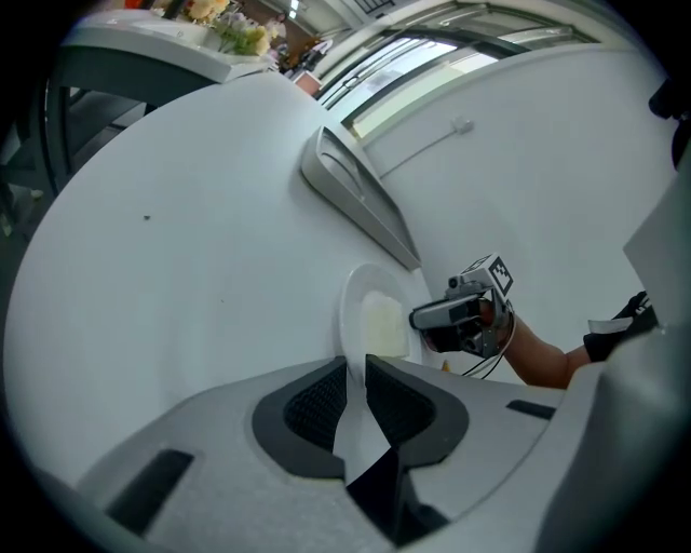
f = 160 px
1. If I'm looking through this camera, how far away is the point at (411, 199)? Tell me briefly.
68.6 centimetres or so.
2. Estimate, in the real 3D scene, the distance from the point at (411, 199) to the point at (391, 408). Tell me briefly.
Just about 79.0 centimetres.
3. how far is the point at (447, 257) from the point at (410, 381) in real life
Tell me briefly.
Around 63.7 centimetres, point to point.
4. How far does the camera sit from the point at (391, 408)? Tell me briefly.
About 7.6 centimetres from the camera.
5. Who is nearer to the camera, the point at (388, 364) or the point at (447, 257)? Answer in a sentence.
The closer one is the point at (388, 364).
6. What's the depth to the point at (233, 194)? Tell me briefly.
About 9.9 centimetres from the camera.
